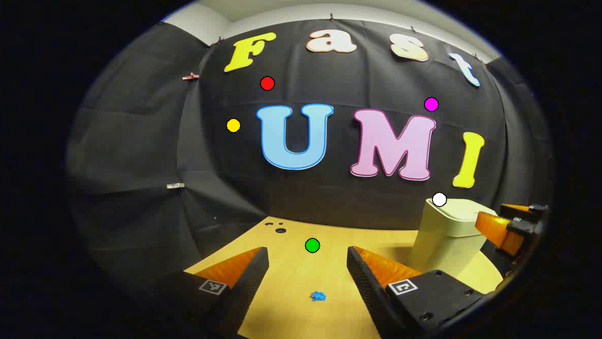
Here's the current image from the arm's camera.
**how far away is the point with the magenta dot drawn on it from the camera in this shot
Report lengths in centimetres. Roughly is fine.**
The camera is 49 centimeters from the point with the magenta dot drawn on it.

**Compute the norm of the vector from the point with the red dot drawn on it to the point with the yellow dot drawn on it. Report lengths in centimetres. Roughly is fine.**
Approximately 29 centimeters.

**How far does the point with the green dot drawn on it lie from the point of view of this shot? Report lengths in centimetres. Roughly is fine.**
Maybe 62 centimeters.

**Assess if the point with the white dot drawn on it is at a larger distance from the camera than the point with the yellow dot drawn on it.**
No.

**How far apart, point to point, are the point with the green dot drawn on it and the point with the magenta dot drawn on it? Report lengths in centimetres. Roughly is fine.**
Around 88 centimeters.

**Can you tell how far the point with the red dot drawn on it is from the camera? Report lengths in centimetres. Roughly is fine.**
It's roughly 66 centimeters from the lens.

